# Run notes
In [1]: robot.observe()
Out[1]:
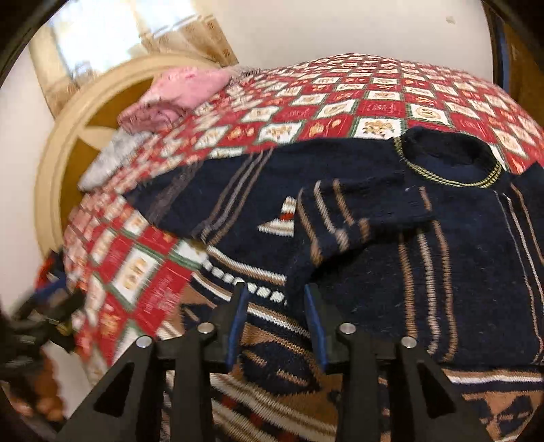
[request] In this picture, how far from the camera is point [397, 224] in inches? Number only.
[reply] 5.8
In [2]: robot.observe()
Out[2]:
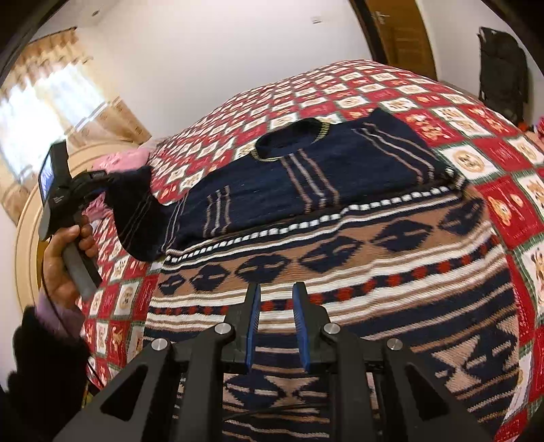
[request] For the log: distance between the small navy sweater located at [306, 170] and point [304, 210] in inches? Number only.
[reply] 3.3
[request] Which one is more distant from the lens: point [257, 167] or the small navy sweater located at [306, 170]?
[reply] point [257, 167]
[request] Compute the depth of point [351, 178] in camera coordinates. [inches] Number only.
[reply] 9.8
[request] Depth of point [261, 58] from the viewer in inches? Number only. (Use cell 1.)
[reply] 54.9
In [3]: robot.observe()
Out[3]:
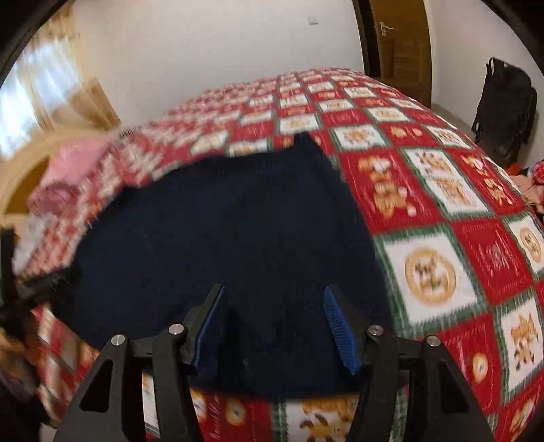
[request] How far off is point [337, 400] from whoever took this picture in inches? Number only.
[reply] 4.0
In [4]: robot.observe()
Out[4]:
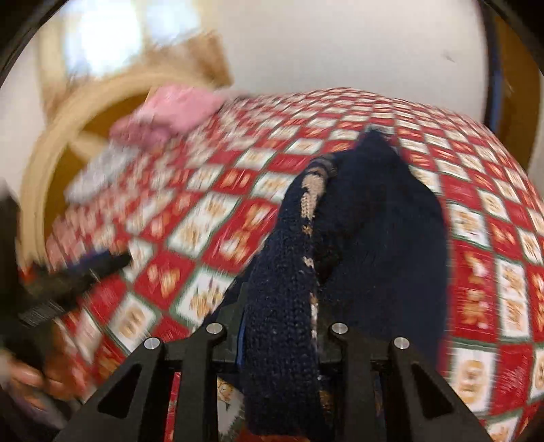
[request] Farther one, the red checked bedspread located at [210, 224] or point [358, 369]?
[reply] red checked bedspread located at [210, 224]
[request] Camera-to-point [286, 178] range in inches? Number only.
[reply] 16.7
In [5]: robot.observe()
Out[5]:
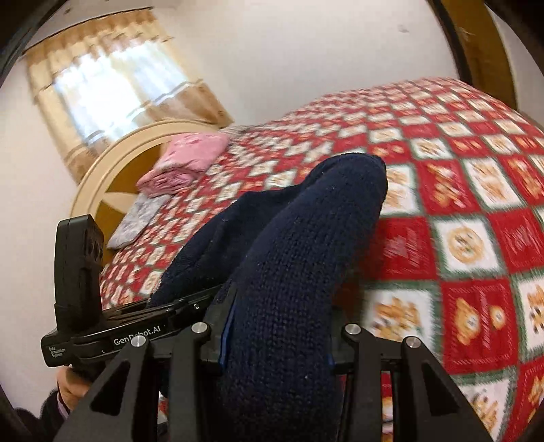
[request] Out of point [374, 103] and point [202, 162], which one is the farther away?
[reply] point [202, 162]
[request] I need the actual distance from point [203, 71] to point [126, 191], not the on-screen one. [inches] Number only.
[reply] 59.9
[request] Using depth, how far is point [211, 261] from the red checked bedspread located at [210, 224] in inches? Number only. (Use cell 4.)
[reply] 3.4
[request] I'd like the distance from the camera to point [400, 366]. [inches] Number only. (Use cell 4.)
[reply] 2.0
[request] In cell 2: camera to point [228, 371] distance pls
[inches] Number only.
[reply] 2.6
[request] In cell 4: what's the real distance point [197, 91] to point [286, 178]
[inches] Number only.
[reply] 40.2
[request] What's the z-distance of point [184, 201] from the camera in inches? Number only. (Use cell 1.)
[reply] 11.8
